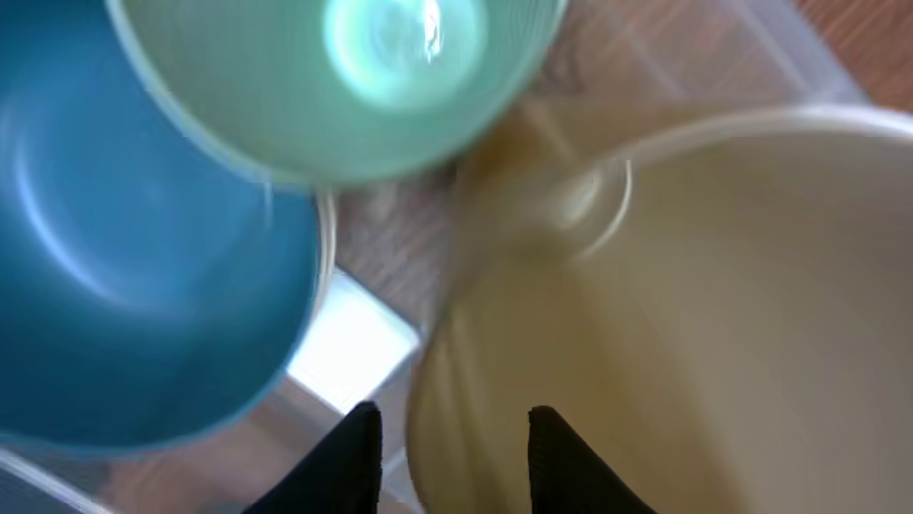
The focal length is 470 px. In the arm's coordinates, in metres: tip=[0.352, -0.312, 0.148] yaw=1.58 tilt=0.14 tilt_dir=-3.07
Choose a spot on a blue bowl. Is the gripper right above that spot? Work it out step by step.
Blue bowl: pixel (160, 256)
Where the gripper would land: (460, 232)
Offset right in the picture ≈ -0.138 m
Offset up in the picture ≈ -0.004 m
Picture right, in the arm's axes = (cos(yaw), sin(yaw)) = (cos(1.58), sin(1.58)) = (-0.009, 1.000)
Picture up, in the arm's axes = (-sin(yaw), cos(yaw)) = (-1.000, -0.009)
Move = offset right × picture right + offset up × picture up = -0.138 × (-0.009, 1.000) + (-0.004) × (-1.000, -0.009) = (0.005, -0.138) m
Goal = tip + move = (0.352, -0.312) + (0.005, -0.138) = (0.357, -0.450) m
Distance to move = √(0.005² + (-0.138)²) = 0.138 m
Lined up (within 0.02 m)? 0.138 ≥ 0.02, so no
